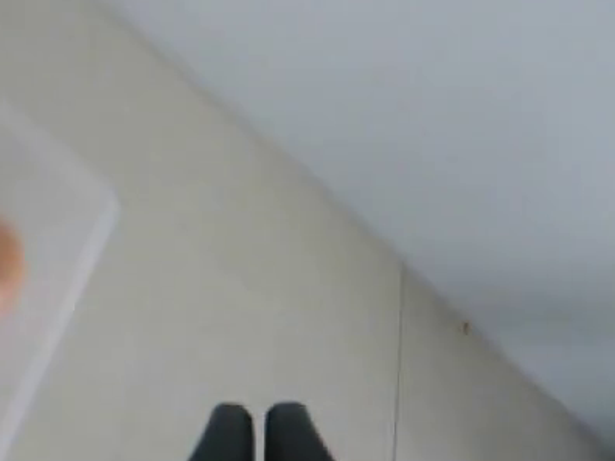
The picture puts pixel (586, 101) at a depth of 18.0 in.
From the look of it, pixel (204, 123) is 18.2 in from the camera.
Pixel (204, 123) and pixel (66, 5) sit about 4.0 in from each other.
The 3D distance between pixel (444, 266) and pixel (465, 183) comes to 3.9 in.
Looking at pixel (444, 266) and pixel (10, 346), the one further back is pixel (444, 266).
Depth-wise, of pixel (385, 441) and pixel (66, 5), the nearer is pixel (66, 5).
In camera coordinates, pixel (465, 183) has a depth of 20.5 in.
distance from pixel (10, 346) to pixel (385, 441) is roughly 11.4 in
